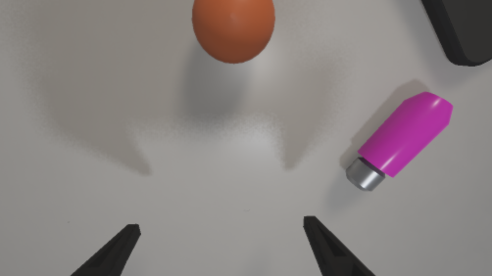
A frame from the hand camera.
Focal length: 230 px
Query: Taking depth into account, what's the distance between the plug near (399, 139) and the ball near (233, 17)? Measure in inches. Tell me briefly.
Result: From the plug near (399, 139) to the ball near (233, 17) it is 3.5 in.
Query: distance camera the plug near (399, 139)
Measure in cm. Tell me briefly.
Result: From the lens, the plug near (399, 139) is about 10.4 cm away.
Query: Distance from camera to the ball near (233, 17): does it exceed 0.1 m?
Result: No.
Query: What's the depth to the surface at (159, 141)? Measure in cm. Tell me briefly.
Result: Relative to the camera, the surface at (159, 141) sits at a depth of 11.9 cm.
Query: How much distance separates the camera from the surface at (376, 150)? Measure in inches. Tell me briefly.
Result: The surface at (376, 150) lies at roughly 4.3 in from the camera.
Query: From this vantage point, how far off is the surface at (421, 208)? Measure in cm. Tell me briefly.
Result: The range from the camera to the surface at (421, 208) is 14.3 cm.
